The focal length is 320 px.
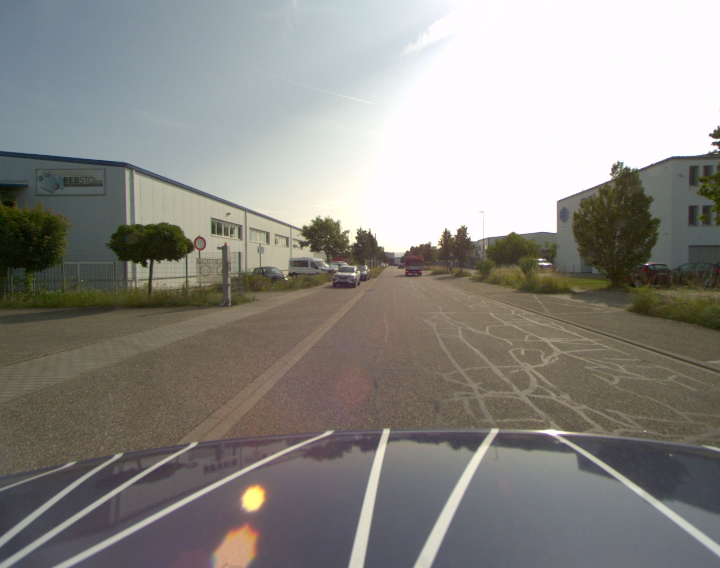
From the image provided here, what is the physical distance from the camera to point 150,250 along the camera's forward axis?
12.1 metres

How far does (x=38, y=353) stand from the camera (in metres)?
6.73

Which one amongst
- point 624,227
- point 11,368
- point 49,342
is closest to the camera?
point 11,368

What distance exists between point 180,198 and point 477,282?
24.2m

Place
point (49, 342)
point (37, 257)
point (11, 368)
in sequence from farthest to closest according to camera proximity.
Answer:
point (37, 257), point (49, 342), point (11, 368)

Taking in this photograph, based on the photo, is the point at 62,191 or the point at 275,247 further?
the point at 275,247

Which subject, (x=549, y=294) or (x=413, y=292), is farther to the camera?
(x=413, y=292)

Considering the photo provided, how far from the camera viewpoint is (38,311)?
42.2 feet

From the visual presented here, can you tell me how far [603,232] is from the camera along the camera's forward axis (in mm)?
15586

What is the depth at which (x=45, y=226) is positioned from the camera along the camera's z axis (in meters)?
13.3

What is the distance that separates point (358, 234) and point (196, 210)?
17.3 metres

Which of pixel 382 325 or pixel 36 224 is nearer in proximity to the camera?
pixel 382 325

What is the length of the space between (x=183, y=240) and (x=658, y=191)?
109 feet

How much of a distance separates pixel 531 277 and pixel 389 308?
10.5 meters

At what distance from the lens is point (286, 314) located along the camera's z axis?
1122cm

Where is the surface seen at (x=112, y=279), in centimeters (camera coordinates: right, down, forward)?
(-1454, -34, 2049)

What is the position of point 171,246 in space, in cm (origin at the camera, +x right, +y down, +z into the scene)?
(-684, -139, 1243)

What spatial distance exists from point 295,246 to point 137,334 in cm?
4603

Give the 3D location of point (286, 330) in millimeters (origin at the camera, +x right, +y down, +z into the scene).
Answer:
(-1815, 1172, 8440)

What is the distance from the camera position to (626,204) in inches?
583

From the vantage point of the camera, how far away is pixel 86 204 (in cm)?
2036

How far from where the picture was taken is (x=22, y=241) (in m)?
12.7

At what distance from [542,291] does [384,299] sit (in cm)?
807
